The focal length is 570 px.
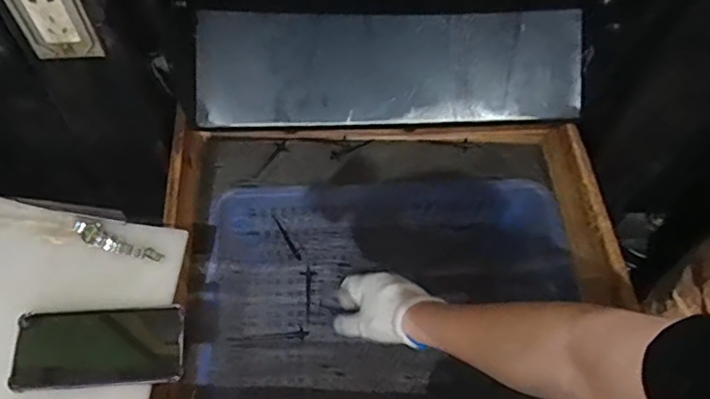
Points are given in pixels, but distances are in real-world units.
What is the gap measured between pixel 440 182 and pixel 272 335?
32.1cm

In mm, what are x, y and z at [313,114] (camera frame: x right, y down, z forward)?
(-54, -110, 737)

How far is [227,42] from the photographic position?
27.44 inches

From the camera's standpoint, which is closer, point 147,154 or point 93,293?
point 93,293

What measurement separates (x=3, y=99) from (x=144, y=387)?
0.371 m

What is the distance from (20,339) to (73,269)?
8.4 centimetres

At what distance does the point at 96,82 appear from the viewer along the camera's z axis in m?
0.601

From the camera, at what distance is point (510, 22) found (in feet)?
2.449

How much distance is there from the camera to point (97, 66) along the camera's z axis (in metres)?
0.579

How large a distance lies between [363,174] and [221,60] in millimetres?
258

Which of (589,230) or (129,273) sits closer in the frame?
(129,273)

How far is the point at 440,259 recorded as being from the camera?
2.623ft

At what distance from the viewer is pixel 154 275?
55.8cm

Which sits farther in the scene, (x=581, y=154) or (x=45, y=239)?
(x=581, y=154)

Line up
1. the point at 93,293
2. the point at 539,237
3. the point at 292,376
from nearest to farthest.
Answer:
1. the point at 93,293
2. the point at 292,376
3. the point at 539,237

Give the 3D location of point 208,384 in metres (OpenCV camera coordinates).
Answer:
(-0.172, 0.218, 0.649)

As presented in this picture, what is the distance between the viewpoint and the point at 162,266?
56.3cm

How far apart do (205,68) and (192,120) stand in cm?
6.6

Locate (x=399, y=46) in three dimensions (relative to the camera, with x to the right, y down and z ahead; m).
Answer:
(0.056, -0.195, 0.742)

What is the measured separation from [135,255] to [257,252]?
0.204 m

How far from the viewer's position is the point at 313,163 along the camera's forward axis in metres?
0.821

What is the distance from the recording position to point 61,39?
1.776ft

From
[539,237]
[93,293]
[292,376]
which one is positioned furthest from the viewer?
[539,237]
